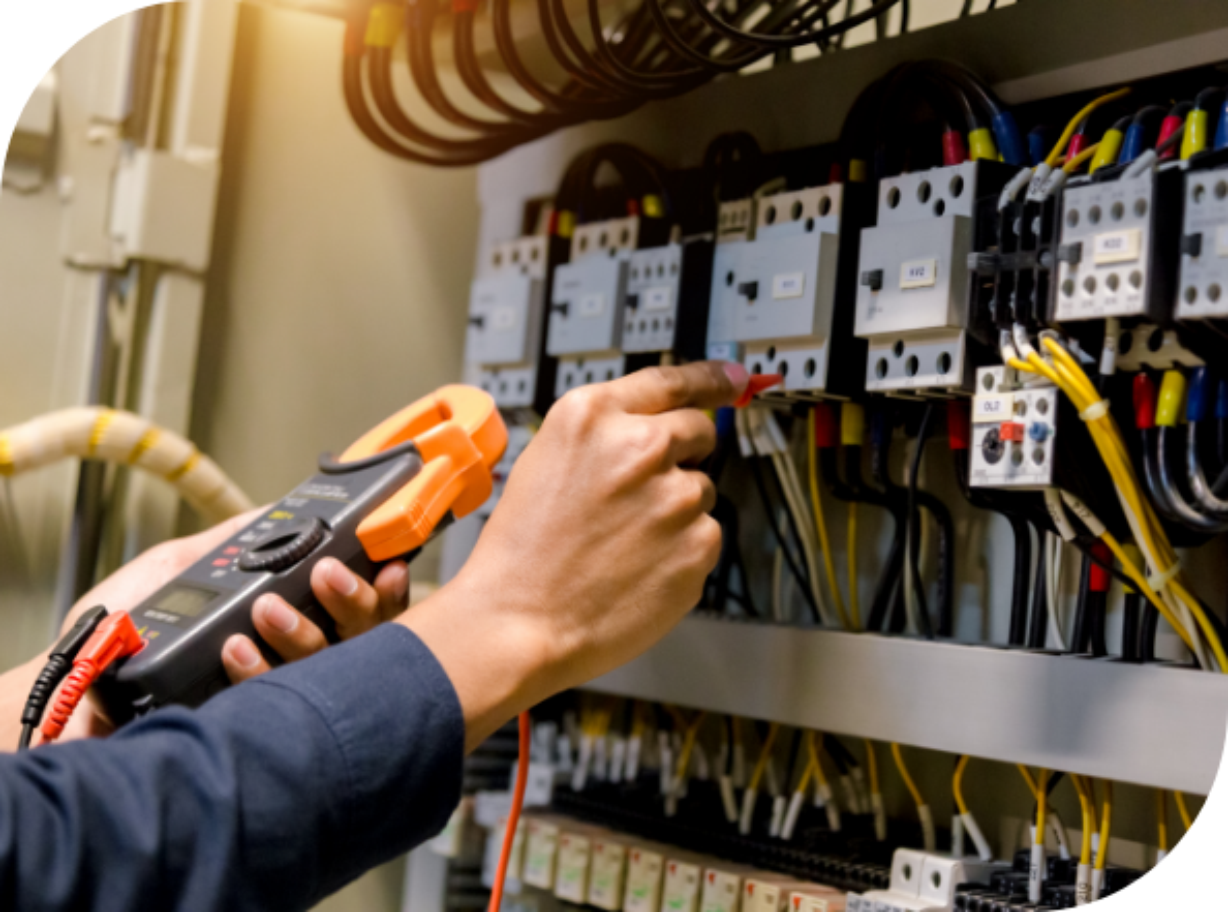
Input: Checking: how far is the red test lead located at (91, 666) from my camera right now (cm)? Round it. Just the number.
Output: 85
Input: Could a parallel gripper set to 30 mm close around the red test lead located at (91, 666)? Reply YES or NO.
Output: YES
